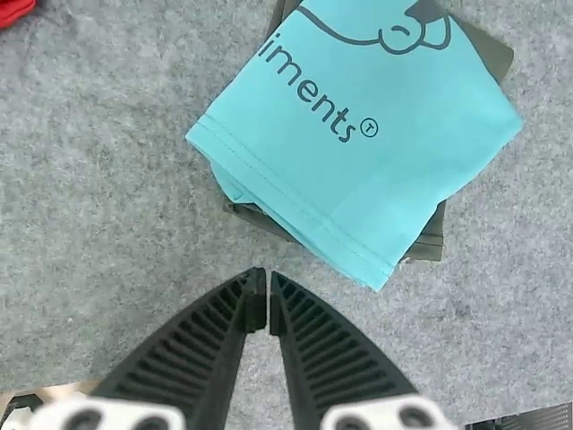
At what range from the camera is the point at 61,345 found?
0.26 meters

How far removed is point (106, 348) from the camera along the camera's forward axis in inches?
10.47

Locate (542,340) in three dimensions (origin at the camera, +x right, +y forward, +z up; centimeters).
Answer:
(20.7, 34.0, -10.5)

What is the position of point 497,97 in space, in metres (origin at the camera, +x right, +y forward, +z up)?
(0.129, 0.259, 0.076)

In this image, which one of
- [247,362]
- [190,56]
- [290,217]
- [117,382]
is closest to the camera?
[117,382]

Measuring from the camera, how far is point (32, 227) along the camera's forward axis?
24.8cm

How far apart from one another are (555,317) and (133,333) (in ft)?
1.09

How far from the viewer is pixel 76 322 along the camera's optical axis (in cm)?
26.1

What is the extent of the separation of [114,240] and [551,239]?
0.33m

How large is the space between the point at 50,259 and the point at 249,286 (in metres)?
0.19

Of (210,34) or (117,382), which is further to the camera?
(210,34)

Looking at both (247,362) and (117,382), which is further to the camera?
(247,362)

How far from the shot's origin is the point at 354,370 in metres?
0.09

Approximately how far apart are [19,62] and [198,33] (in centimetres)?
10.4

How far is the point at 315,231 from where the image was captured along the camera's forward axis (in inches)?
8.84

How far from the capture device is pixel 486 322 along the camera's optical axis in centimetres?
32.7

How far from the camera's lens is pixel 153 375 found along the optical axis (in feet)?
0.28

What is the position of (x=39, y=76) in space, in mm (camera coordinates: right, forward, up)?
(-150, 237, 82)

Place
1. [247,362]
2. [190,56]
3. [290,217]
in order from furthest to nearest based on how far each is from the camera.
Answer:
1. [247,362]
2. [190,56]
3. [290,217]

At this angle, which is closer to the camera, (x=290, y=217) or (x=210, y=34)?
(x=290, y=217)

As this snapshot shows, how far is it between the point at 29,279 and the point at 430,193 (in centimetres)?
25.1

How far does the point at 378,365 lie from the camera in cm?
9.1

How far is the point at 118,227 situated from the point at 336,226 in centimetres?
13.9
